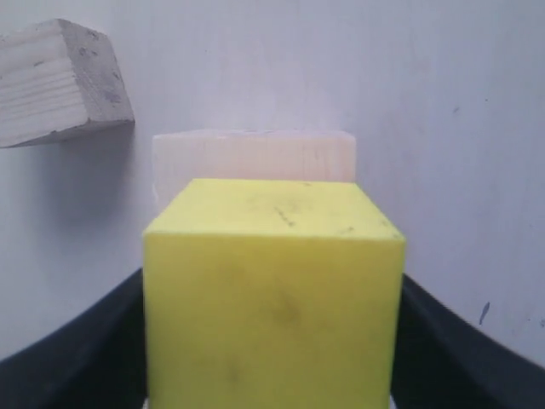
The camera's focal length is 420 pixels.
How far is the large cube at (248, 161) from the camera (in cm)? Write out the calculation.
Real size ≈ 7.7 cm
Edge pixels: (153, 175), (356, 146)
Apparent size = √((356 - 153)² + (175 - 146)²) = 205 px
Depth = focal length · real size / apparent size = 420 · 7.7 / 205 = 15.8 cm
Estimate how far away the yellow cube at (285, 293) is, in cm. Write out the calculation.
Real size ≈ 5.6 cm
Edge pixels: (144, 293), (399, 293)
Apparent size = 399 - 144 = 255 px
Depth = focal length · real size / apparent size = 420 · 5.6 / 255 = 9.2 cm
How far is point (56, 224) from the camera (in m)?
0.255
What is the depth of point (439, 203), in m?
0.231
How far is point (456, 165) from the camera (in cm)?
22.7
